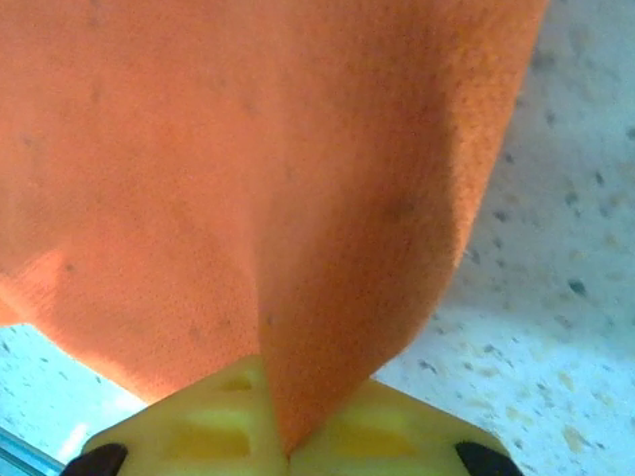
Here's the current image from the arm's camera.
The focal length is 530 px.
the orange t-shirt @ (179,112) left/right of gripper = Left.
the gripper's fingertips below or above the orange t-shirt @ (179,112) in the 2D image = Below.
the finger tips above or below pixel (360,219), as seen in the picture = Below.
